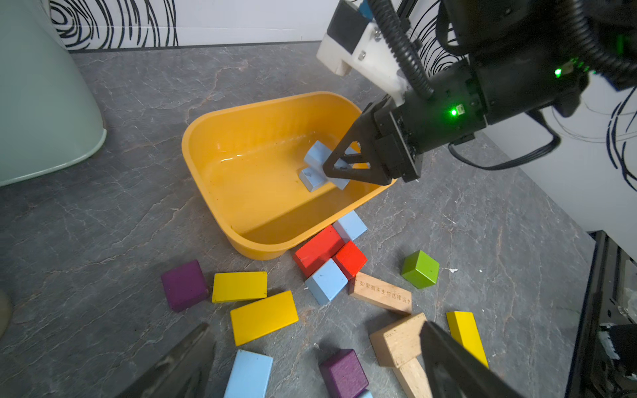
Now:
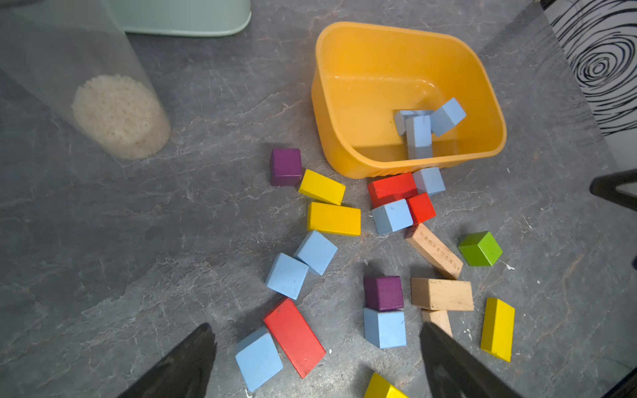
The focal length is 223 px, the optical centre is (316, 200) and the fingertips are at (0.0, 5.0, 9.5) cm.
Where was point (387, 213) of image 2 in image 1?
[318, 283]
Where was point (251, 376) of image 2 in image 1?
out of view
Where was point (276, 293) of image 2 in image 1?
out of view
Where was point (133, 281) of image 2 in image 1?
out of view
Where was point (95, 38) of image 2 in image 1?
out of view
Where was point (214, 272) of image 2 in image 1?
out of view
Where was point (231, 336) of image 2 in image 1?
out of view
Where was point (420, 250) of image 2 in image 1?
[368, 300]
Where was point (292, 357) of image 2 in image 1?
out of view
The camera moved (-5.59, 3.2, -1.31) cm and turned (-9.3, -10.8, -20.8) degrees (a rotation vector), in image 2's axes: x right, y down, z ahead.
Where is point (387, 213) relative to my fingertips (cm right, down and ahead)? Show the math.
In image 1: (318, 283)
Lens distortion: small
Without the rotation = (318, 283) rotated by (9.3, 10.8, 20.8) degrees = (336, 248)
Parallax in x = 336 - 387 = -51 px
Pixels from centre = 336 - 316 = 20 px
Depth = (focal length * move right - pixels from centre * move ahead) / parallax = (223 * (-5.59) - 20 * (-1.31)) / (-51) = (-1246.57 - (-26.2)) / (-51) = -1220.37 / (-51) = 23.9 cm
Right of the camera = (x - centre x) * depth / focal length = (387 - 316) * 23.9 / 223 = 7.6 cm
Down from the camera = (y - centre y) * depth / focal length = (213 - 200) * 23.9 / 223 = 1.4 cm
Offset = (right, down, depth) - fingertips = (7.6, 1.4, 23.9) - (0.0, 5.0, 9.5) = (7.6, -3.6, 14.4) cm
Is that point where the fingertips would close? no
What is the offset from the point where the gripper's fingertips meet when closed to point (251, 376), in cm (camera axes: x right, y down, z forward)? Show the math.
In image 1: out of view, so can't triangulate
Depth by eye ~ 17.4 cm
Right of the camera ~ -5.1 cm
Down from the camera ~ 12.9 cm
Offset = (right, down, depth) - fingertips = (-5.1, 12.9, 17.4) - (0.0, 5.0, 9.5) = (-5.1, 7.9, 7.9) cm
Is that point where the fingertips would close? no
